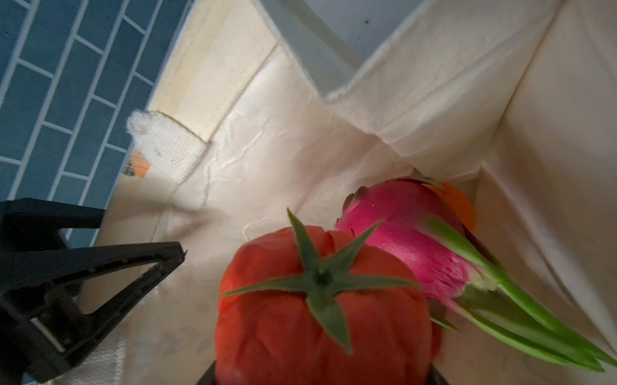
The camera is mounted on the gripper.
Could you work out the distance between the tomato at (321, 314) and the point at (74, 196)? 22.4 inches
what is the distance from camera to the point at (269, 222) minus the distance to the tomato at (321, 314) 6.9 inches
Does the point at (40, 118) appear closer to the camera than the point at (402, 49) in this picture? No
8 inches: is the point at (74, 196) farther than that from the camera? Yes
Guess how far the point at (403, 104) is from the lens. 3.3 inches
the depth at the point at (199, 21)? 4.3 inches
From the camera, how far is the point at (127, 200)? 6.5 inches
